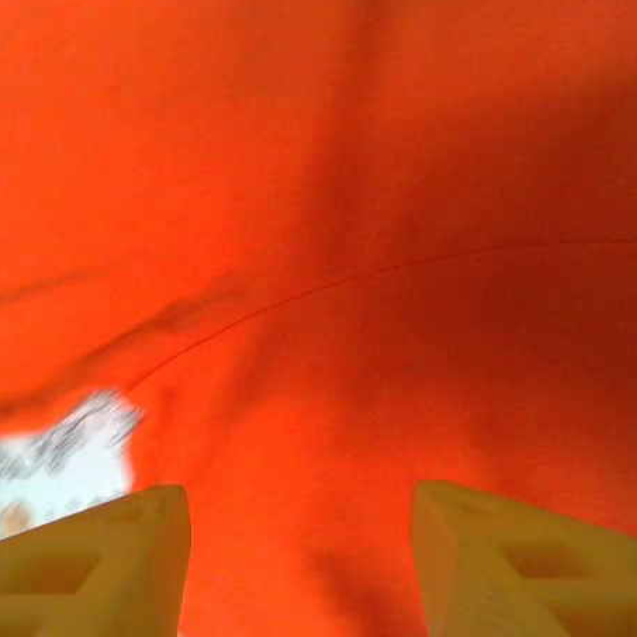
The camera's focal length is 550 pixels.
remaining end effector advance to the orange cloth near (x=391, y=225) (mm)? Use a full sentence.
To be level with the orange cloth near (x=391, y=225), the gripper must still advance 92mm.

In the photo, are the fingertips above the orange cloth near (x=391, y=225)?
No.

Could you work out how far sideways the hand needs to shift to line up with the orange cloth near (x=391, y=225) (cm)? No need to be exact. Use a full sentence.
Lining my fingers up with the orange cloth near (x=391, y=225) takes a sideways move of 3cm to the right.

